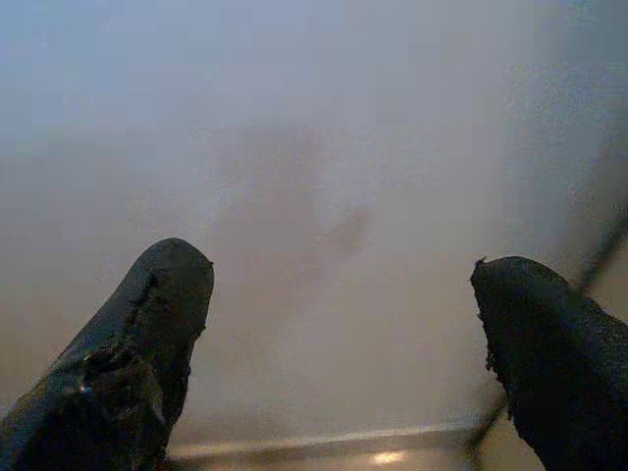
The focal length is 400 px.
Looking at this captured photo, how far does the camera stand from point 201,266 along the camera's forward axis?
96mm

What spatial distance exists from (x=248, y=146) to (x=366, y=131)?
0.244 ft

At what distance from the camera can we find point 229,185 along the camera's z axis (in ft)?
0.888

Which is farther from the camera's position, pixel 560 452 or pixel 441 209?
pixel 441 209

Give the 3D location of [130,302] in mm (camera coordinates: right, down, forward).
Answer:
(-33, 13, 70)

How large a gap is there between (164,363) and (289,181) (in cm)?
21.1

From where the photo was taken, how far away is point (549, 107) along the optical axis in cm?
24.3

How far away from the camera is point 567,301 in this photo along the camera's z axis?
0.242ft

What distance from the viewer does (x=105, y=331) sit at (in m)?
0.065

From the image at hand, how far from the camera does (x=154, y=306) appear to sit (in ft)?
0.237

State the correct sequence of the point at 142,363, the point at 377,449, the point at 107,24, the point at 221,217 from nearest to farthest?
the point at 142,363
the point at 107,24
the point at 221,217
the point at 377,449

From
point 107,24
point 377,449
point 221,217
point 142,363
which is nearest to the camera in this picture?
point 142,363

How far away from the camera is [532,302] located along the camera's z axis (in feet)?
0.258

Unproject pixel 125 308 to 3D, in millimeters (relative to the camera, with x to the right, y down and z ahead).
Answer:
(-33, 13, 69)

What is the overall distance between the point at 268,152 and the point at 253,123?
0.023 m

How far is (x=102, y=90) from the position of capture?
21.7 centimetres

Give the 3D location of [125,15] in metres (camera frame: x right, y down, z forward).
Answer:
(-0.091, -0.105, 0.192)

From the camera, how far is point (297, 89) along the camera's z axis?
0.741 ft

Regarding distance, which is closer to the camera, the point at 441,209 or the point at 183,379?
the point at 183,379

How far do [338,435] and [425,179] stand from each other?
1.694 feet

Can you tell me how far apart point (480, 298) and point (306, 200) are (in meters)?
0.193

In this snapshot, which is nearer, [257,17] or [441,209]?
[257,17]
